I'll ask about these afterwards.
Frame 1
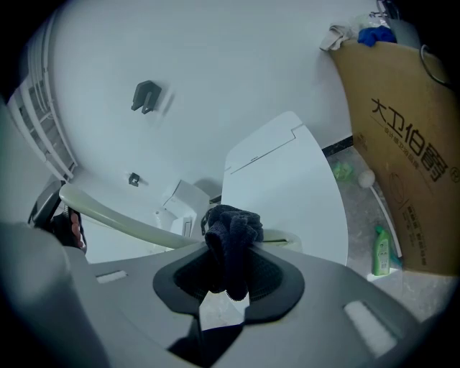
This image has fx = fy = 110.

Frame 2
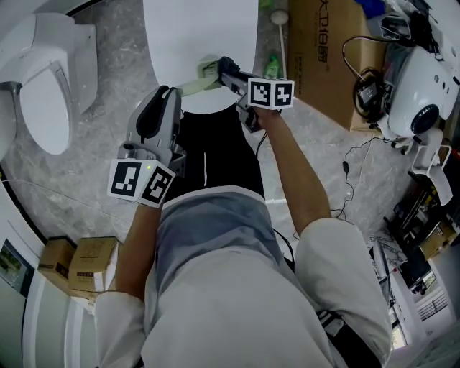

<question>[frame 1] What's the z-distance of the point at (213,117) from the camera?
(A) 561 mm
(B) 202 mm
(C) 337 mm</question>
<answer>A</answer>
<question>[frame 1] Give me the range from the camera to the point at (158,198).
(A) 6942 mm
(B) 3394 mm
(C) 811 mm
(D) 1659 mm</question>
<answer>D</answer>
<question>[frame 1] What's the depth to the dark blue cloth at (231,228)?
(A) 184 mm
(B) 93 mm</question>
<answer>B</answer>
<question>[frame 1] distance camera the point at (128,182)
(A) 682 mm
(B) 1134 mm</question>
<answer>B</answer>
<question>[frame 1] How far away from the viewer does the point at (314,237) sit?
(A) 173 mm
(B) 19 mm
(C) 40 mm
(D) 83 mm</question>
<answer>A</answer>
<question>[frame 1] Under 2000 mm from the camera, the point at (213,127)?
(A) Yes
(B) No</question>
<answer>A</answer>
